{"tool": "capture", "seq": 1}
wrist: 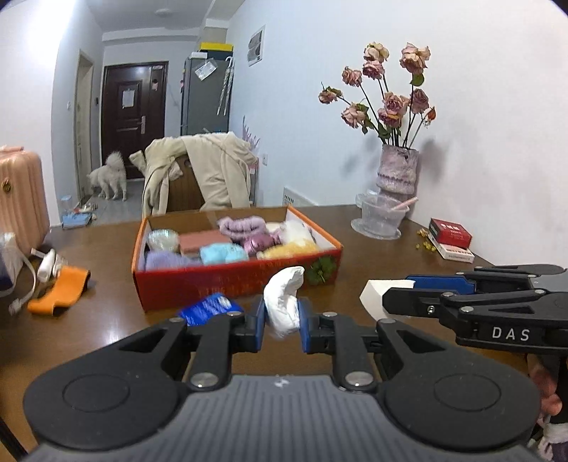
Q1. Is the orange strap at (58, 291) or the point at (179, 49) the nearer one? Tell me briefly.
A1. Looks like the orange strap at (58, 291).

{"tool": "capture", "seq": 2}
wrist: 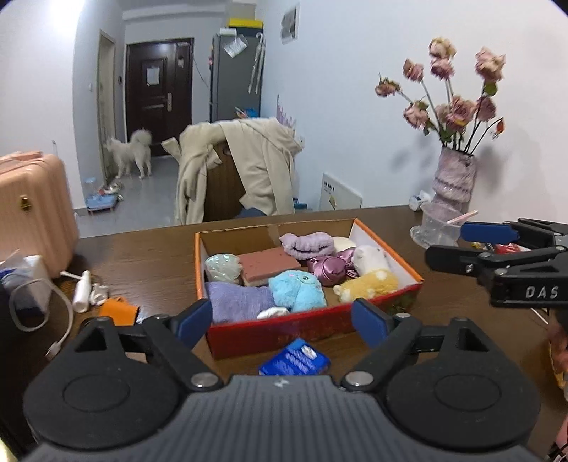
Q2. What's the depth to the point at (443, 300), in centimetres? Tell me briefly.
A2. Looks like 43.3 cm.

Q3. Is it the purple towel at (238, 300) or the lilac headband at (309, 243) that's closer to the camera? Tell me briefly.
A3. The purple towel, by the look of it.

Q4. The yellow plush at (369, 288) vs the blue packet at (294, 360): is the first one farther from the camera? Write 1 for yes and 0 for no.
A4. 1

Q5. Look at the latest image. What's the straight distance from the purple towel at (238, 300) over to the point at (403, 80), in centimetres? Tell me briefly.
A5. I'd say 104.6 cm.

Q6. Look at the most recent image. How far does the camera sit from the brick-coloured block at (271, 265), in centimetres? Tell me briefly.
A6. 44.4 cm from the camera.

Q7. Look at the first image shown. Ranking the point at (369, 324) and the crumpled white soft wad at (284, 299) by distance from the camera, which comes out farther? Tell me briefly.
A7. Farther: the point at (369, 324)

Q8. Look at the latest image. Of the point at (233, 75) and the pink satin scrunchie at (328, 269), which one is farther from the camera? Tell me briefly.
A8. The point at (233, 75) is the farther one.

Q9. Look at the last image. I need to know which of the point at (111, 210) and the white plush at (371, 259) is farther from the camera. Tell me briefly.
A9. The point at (111, 210) is the farther one.

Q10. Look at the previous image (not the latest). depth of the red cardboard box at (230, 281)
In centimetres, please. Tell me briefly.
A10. About 36.7 cm from the camera.

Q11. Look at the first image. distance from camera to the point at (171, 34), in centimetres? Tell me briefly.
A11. The camera is 305.6 cm from the point at (171, 34).

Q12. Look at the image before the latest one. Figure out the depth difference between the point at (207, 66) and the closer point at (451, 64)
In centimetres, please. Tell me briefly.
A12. Depth difference is 187.6 cm.

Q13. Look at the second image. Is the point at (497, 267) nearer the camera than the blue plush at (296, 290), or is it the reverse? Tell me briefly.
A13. The point at (497, 267), by the look of it.

